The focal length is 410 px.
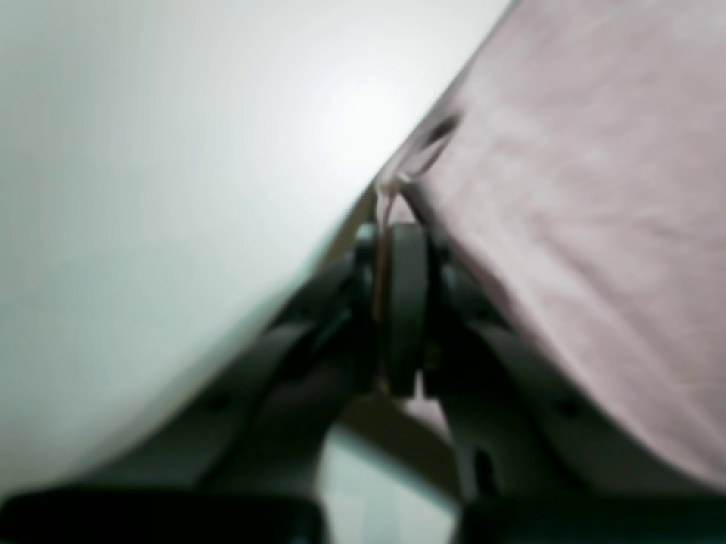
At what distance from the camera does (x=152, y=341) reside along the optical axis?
0.136 meters

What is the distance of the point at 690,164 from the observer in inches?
8.08

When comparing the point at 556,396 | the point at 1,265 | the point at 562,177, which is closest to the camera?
the point at 556,396

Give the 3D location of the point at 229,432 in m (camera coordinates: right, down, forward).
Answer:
(-0.018, 0.022, 0.058)

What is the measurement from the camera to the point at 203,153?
14.3 centimetres

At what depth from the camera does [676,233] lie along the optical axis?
0.652 ft

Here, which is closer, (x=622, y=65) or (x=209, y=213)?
(x=209, y=213)

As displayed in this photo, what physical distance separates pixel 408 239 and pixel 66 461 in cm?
12.3

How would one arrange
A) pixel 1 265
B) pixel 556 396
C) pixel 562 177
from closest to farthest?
1. pixel 556 396
2. pixel 1 265
3. pixel 562 177

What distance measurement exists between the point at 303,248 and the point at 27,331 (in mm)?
85

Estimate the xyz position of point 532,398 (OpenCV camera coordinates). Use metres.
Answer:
(0.026, 0.020, 0.062)

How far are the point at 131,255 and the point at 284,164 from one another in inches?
2.30

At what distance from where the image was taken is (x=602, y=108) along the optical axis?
0.193 meters

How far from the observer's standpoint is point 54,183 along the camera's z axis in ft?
0.429

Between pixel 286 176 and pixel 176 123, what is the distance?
39mm

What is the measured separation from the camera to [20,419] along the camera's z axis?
0.126 m

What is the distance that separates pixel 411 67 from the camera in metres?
0.165

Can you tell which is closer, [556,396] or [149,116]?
[556,396]

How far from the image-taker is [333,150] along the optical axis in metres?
0.155

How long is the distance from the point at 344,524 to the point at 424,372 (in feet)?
0.275

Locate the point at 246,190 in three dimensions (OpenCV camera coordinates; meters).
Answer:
(-0.040, -0.028, 0.146)

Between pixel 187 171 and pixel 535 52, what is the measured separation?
0.158 metres

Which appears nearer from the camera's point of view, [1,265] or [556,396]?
[556,396]
